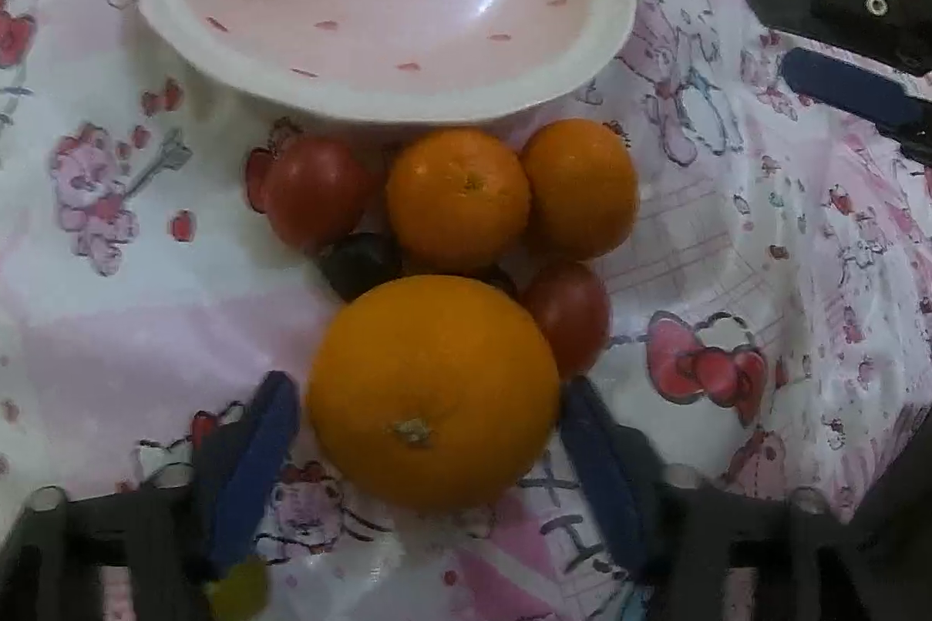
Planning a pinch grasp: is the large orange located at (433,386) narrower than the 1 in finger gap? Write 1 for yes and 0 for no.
0
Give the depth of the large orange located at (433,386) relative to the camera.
9.5 cm.
